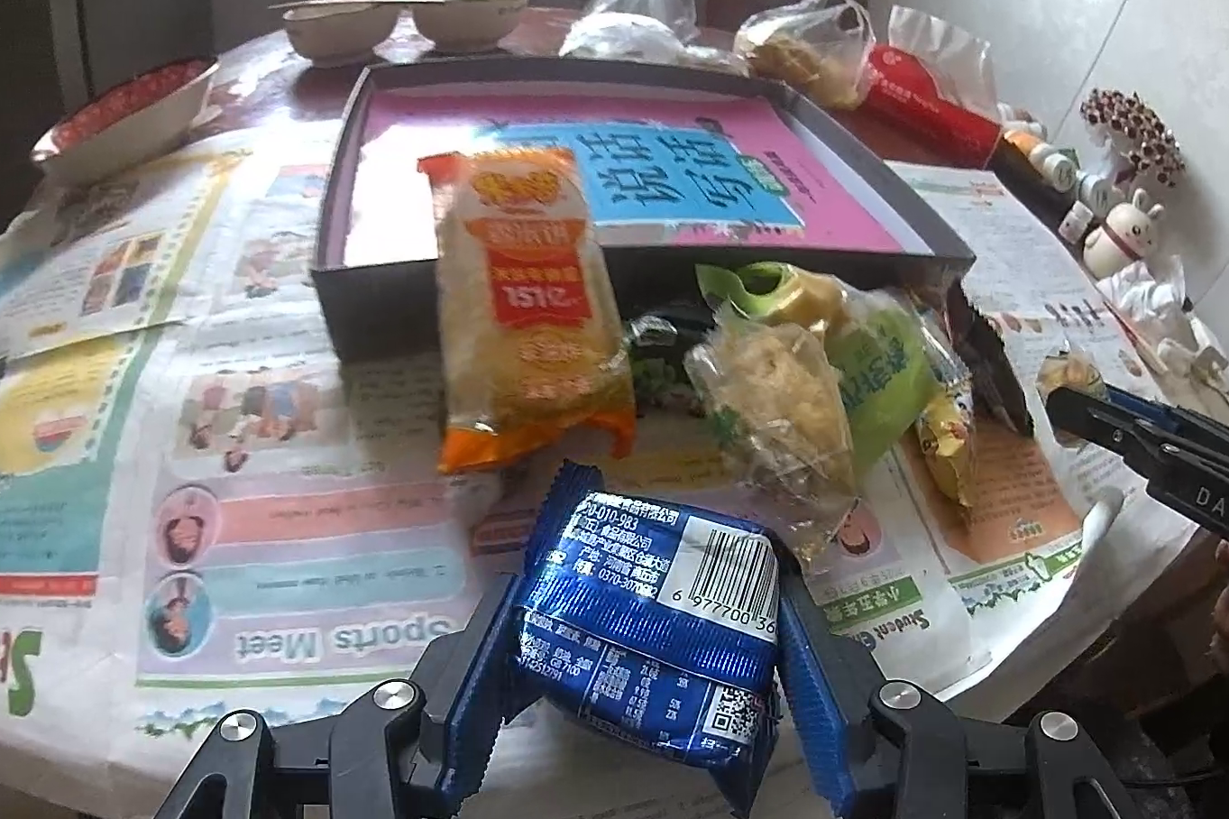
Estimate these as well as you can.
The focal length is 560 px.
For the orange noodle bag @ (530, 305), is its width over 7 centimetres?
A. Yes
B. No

B.

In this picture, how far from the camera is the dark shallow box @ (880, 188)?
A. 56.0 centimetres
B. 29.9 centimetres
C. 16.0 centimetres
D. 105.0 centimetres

B.

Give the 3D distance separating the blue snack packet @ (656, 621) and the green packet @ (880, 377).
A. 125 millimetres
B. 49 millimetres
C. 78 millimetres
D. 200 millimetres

A.

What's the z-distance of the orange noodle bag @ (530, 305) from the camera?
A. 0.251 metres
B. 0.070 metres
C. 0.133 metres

C.

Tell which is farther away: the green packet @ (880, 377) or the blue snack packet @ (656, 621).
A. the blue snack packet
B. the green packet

B.

